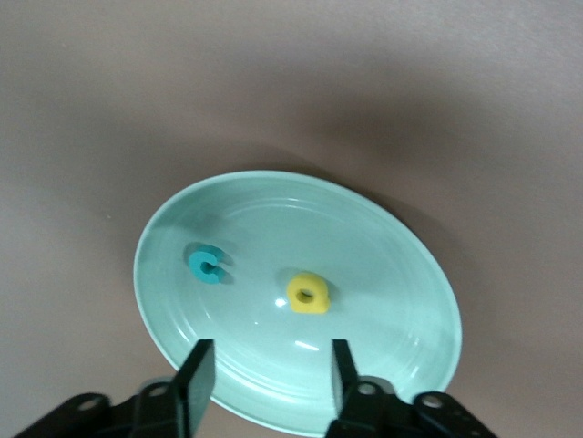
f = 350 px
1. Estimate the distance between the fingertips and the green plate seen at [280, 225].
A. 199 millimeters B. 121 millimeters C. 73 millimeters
C.
